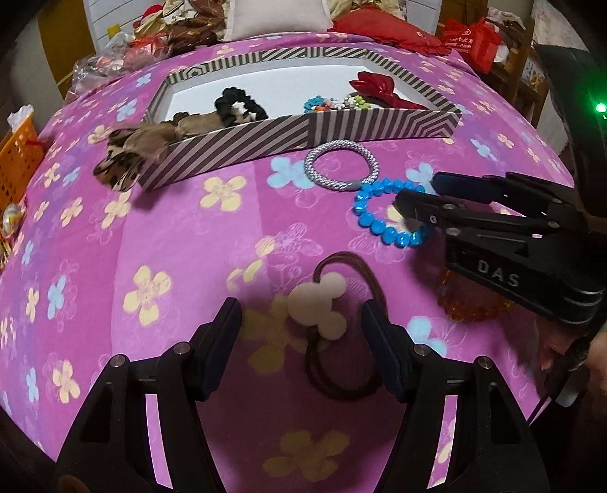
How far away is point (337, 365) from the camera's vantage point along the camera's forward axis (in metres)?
0.112

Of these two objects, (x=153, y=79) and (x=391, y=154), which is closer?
(x=391, y=154)

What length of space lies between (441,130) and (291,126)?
0.169 m

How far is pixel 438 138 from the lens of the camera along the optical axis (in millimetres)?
211

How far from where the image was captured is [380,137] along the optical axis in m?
0.195

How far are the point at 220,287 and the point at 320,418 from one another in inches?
3.68

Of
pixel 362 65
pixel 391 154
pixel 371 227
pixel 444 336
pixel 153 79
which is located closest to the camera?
pixel 444 336

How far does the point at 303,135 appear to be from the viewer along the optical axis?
0.171 m

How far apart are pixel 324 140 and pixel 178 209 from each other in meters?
0.131

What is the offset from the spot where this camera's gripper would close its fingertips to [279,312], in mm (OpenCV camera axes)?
(-11, 1, -5)

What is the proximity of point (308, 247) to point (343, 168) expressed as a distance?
7.7 cm

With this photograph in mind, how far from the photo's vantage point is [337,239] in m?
0.147

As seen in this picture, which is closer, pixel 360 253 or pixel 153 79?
pixel 360 253

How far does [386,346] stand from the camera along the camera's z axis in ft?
0.267

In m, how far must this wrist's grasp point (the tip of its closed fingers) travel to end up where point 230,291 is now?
0.042

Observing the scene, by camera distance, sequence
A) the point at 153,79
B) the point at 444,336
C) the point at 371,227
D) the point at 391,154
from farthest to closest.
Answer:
the point at 153,79, the point at 391,154, the point at 371,227, the point at 444,336

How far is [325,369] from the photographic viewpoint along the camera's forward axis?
11.1 cm

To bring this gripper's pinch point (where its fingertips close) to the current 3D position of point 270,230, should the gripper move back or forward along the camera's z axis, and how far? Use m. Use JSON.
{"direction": "forward", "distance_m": 0.019}

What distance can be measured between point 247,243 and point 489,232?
5.28 inches

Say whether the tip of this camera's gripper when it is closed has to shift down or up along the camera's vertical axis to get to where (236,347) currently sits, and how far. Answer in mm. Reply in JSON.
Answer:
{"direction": "down", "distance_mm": 19}

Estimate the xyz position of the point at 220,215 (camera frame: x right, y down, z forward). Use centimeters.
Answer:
(-5.6, -2.3, 15.6)

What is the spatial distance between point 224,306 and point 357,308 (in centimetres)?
7.2

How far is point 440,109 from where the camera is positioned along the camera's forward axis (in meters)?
0.207

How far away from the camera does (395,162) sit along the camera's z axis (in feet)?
0.606

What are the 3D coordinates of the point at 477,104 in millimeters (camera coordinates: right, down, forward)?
(354, -287, 298)

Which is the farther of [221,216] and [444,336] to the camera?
[221,216]

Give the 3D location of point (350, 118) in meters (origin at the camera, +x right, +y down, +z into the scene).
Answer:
(0.040, -0.105, 0.165)
